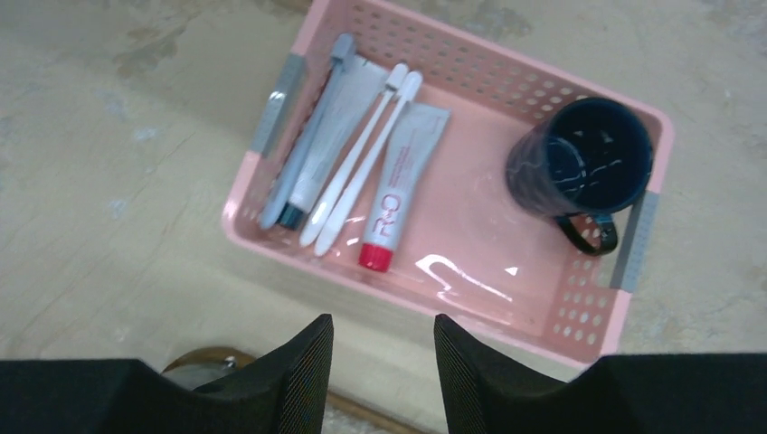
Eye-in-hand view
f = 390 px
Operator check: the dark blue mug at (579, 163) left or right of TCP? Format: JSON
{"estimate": "right"}
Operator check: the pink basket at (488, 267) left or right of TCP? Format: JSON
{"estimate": "right"}
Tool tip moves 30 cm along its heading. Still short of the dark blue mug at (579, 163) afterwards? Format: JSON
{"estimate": false}
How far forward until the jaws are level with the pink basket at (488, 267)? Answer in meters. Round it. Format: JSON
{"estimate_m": 0.16}
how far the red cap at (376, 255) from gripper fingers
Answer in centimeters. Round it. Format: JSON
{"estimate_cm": 18}
